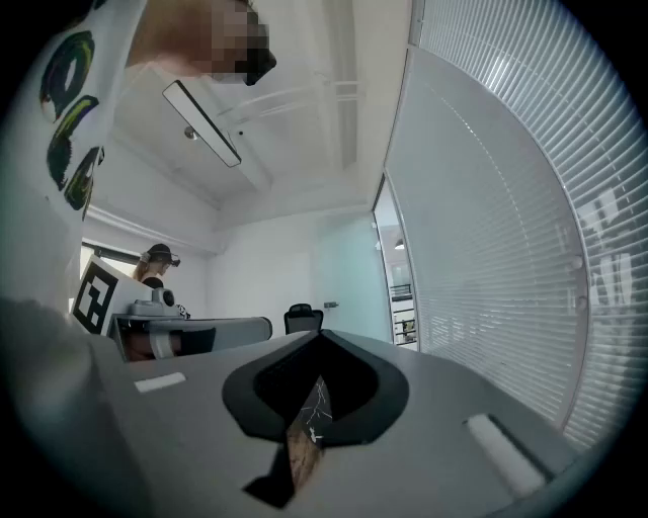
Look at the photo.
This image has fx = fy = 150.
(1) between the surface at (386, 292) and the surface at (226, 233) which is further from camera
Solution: the surface at (226, 233)
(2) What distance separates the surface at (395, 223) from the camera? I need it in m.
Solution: approximately 2.49 meters
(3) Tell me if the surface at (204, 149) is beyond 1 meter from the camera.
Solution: yes
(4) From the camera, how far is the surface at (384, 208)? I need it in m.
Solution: approximately 2.16 meters
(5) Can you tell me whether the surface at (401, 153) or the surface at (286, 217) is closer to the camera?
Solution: the surface at (401, 153)
